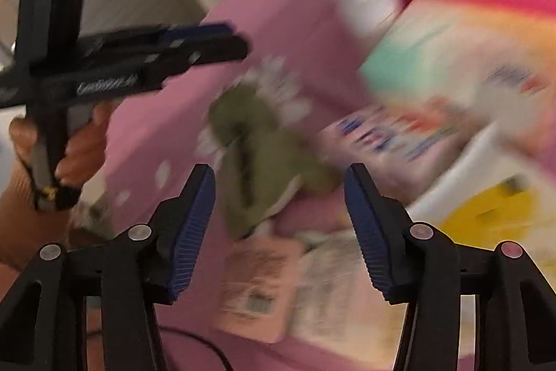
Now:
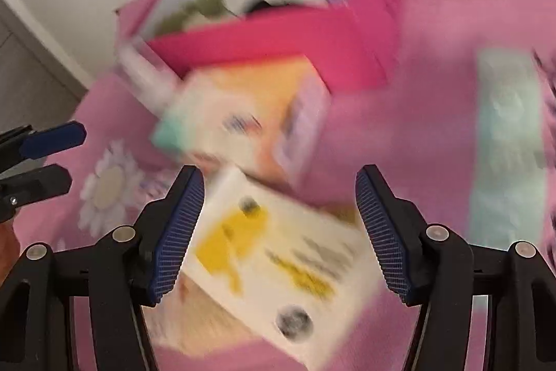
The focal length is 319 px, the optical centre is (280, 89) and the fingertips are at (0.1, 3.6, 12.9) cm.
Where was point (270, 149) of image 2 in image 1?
[544, 117]
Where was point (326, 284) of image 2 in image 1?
out of view
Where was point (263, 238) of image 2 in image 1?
[533, 227]
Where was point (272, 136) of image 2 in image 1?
[548, 102]
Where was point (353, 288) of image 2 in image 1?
out of view
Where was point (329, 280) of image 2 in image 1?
out of view
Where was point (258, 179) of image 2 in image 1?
[527, 151]
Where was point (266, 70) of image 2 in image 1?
[526, 21]
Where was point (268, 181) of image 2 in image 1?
[537, 156]
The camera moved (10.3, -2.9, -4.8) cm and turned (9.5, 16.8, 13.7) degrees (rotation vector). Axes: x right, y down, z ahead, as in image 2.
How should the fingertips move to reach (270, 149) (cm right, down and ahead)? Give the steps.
Match in image 1: (544, 117)
Lens distortion: too large to triangulate
Estimated depth ≈ 19.5 cm
Right of the camera = (x - centre x) × depth / focal length = (270 - 280) × 19.5 / 319 = -0.6 cm
Down from the camera = (y - centre y) × depth / focal length = (149 - 89) × 19.5 / 319 = 3.7 cm
From the fingertips = (right, down, depth) - fingertips = (-0.6, 3.7, 19.5) - (0.1, 3.6, 12.9) = (-0.7, 0.1, 6.6) cm
Would the fingertips close on that exact spot? no
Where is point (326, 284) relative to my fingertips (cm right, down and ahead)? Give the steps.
Match in image 1: out of view, so can't triangulate
Estimated depth ≈ 13.3 cm
Right of the camera ≈ 2.2 cm
Down from the camera ≈ 9.4 cm
From the fingertips = (right, down, depth) - fingertips = (2.2, 9.4, 13.3) - (0.1, 3.6, 12.9) = (2.1, 5.8, 0.4) cm
Would the fingertips close on that exact spot? no
